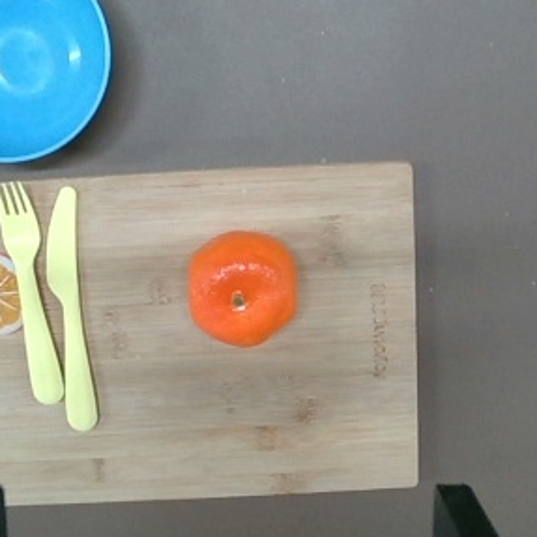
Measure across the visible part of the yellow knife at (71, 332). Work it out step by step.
Actual size ≈ 16.6 cm
Opposite edges: (57, 198), (81, 429)
Size in pixels = √((81 - 57)² + (429 - 198)²) = 232 px
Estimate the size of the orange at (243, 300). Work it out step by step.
Actual size ≈ 7.4 cm
Opposite edges: (243, 231), (243, 347)
Size in pixels = 347 - 231 = 116 px
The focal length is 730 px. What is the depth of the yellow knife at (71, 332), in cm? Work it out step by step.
Distance from the camera = focal length · actual size / size in pixels = 730 · 16.6 / 232 = 52.2 cm
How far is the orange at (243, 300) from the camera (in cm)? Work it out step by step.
Distance from the camera = focal length · actual size / size in pixels = 730 · 7.4 / 116 = 46.6 cm
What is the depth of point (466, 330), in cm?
52.6
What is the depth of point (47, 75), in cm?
48.5
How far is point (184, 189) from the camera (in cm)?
49.8
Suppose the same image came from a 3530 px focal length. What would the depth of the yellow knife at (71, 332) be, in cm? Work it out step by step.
Distance from the camera = focal length · actual size / size in pixels = 3530 · 16.6 / 232 = 252.6 cm
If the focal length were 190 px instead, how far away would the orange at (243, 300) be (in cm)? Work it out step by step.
Distance from the camera = focal length · actual size / size in pixels = 190 · 7.4 / 116 = 12.1 cm
